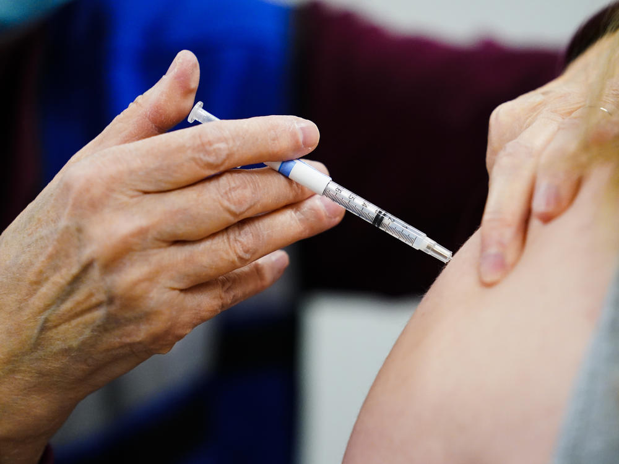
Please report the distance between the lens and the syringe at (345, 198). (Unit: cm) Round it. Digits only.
30
